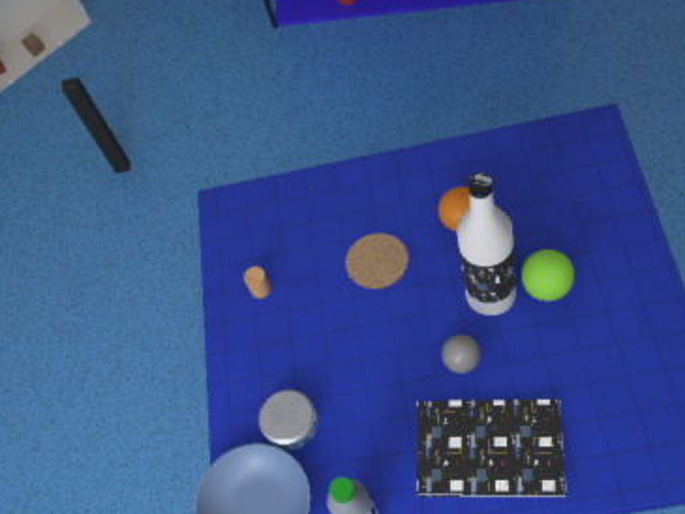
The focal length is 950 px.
Tell me the distance from the camera to the bottle at (353, 509).
(A) 1.2 m (B) 4.0 m (C) 1.8 m (D) 2.7 m
Answer: A
In the actual world, the coaster at (376, 261) is how far from the bottle at (353, 509)?
(A) 0.5 m (B) 0.2 m (C) 0.3 m (D) 0.7 m
Answer: A
Is the spot at (218, 469) less than 0.9 m away from where the picture was taken?
(A) No (B) Yes
Answer: A
From where this photo was taken, how far away is the can at (288, 419)?
(A) 1.4 m (B) 0.7 m (C) 5.9 m (D) 2.9 m
Answer: A
Is the distance from the camera to the spot at (473, 473) smaller than the distance from the camera to the coaster at (376, 261)?
(A) No (B) Yes
Answer: B
Quick check: how far is the bowl at (252, 503) from the spot at (286, 428)?
Answer: 0.1 m
